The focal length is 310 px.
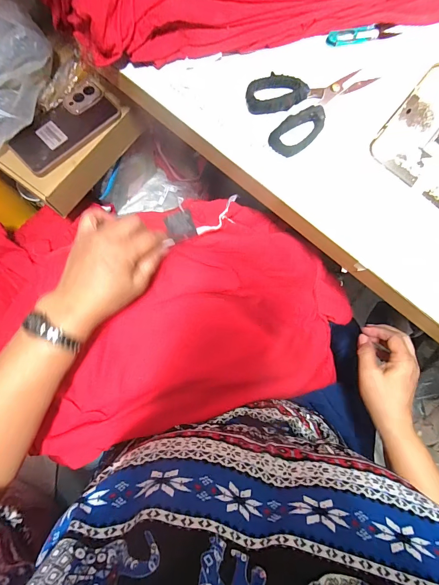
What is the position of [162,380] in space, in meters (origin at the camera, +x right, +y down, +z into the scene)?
(-0.067, 0.104, 0.366)

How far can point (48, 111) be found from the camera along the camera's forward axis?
0.470 metres

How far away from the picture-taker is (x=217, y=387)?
368 mm

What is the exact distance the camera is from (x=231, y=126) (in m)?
0.381

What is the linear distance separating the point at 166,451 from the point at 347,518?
0.135m

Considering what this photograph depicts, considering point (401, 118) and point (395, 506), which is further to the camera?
point (401, 118)

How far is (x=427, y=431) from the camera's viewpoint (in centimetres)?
92.7

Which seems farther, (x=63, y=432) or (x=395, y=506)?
(x=63, y=432)

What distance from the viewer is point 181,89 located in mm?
382

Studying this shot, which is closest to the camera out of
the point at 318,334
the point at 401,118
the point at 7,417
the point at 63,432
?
the point at 7,417

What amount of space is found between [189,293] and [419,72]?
0.413m

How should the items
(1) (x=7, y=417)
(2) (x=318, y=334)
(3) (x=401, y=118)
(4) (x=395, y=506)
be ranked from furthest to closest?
(2) (x=318, y=334)
(3) (x=401, y=118)
(1) (x=7, y=417)
(4) (x=395, y=506)

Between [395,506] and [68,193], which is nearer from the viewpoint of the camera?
[395,506]

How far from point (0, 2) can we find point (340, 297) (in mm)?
597

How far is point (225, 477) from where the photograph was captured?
225 mm

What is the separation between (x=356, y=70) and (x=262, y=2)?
13.7cm

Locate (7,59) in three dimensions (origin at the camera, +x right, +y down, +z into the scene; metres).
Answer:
(-0.272, -0.298, 0.396)

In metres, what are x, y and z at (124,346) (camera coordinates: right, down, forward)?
(-0.118, 0.067, 0.384)

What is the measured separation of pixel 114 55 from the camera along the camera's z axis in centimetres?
35.6

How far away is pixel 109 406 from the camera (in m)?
0.360

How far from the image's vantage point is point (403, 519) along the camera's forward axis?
0.217 m

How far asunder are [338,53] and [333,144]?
0.124m
